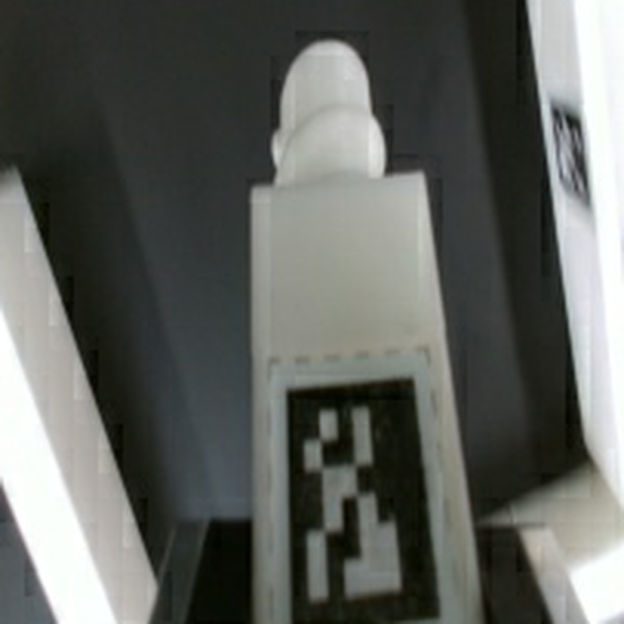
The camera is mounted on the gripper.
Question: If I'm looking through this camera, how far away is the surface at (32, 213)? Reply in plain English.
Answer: The depth of the surface at (32, 213) is 18.0 centimetres.

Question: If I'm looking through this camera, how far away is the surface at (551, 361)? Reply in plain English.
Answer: The depth of the surface at (551, 361) is 19.3 centimetres.

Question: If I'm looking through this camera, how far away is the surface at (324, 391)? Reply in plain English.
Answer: The depth of the surface at (324, 391) is 7.3 centimetres.

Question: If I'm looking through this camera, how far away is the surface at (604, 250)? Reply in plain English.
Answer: The depth of the surface at (604, 250) is 15.9 centimetres.

